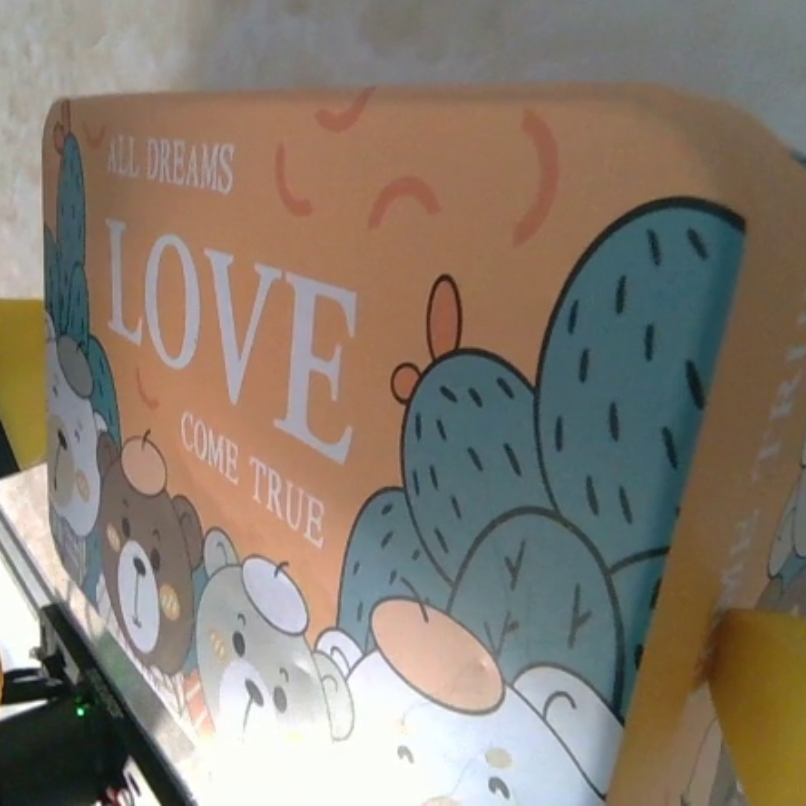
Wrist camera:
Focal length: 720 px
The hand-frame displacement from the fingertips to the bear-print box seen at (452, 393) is one centimetre to the right, four centimetres up and zero centimetres forward.
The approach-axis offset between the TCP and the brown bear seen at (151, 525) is five centimetres.
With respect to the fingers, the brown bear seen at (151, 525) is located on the left.
